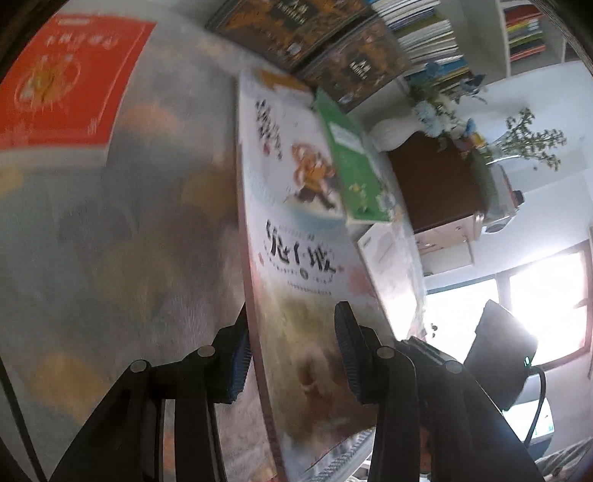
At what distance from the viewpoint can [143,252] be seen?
0.132 meters

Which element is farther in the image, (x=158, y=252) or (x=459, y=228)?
(x=459, y=228)

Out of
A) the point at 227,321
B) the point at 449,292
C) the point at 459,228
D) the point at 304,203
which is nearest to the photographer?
the point at 227,321

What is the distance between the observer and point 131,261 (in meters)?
0.124

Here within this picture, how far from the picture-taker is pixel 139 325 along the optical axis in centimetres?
11.6

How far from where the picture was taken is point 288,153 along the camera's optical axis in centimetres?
26.9

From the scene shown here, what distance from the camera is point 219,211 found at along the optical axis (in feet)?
0.612

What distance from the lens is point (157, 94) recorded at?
6.37 inches

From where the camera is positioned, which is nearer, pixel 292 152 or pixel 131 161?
pixel 131 161

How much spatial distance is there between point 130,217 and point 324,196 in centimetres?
22.4

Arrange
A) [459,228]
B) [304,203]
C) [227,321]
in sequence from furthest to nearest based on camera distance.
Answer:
[459,228], [304,203], [227,321]

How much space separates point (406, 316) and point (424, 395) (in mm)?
400

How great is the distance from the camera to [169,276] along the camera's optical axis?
14.2 cm

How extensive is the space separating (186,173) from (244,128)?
9.2cm

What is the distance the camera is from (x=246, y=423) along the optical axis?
5.63 inches

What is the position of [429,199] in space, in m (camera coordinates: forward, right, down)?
(0.627, 0.402, -0.127)

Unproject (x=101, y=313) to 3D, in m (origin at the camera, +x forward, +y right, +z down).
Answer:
(0.100, -0.117, 0.043)

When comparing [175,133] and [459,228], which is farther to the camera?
[459,228]

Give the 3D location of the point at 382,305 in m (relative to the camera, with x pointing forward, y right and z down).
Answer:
(0.343, 0.136, 0.100)

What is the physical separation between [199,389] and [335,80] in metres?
0.552

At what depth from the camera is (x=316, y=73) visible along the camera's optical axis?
39.4 cm

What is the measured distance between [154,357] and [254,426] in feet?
0.330

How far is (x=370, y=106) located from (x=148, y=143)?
0.623 m
